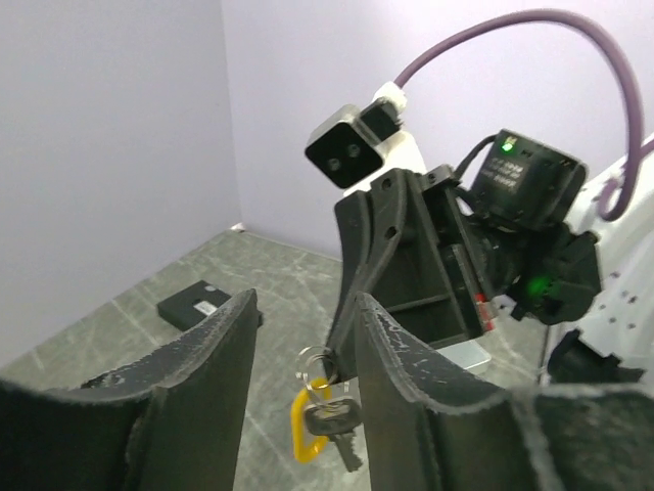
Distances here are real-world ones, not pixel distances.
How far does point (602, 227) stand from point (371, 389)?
1.079ft

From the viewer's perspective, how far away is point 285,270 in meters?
0.892

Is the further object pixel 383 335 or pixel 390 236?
pixel 390 236

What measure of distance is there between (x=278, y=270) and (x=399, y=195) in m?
0.671

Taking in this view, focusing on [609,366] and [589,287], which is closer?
[589,287]

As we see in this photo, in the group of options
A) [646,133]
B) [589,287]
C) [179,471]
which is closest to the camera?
[179,471]

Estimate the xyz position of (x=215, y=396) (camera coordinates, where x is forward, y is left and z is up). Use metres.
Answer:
(0.089, 0.023, -0.031)

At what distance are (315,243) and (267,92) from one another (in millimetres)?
339

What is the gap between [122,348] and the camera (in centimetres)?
68.9

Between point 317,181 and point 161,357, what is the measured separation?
0.856m

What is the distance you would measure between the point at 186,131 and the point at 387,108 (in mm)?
679

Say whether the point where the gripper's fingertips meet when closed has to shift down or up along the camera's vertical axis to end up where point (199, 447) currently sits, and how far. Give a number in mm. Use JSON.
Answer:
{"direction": "down", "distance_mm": 18}

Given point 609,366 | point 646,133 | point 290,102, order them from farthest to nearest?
point 290,102 → point 646,133 → point 609,366

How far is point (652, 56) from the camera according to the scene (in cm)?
59.0

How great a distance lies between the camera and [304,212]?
0.982 metres

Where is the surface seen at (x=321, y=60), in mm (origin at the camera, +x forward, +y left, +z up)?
(813, 10, 340)

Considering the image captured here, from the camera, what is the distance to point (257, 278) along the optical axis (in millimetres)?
866

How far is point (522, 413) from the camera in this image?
33 mm

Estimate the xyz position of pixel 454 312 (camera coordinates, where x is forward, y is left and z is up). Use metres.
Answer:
(0.227, -0.066, -0.034)

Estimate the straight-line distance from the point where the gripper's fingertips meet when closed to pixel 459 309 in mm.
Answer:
114

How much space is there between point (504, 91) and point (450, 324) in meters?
0.583

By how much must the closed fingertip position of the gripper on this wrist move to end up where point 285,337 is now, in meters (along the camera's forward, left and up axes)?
(0.571, 0.060, -0.131)

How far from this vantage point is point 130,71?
0.722 metres

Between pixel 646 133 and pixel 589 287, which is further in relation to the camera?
pixel 646 133

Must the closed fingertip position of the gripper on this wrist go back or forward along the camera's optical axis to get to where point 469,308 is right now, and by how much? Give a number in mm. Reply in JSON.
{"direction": "forward", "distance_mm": 80}

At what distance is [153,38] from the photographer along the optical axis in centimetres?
74.5

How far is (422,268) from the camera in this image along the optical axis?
23.9cm
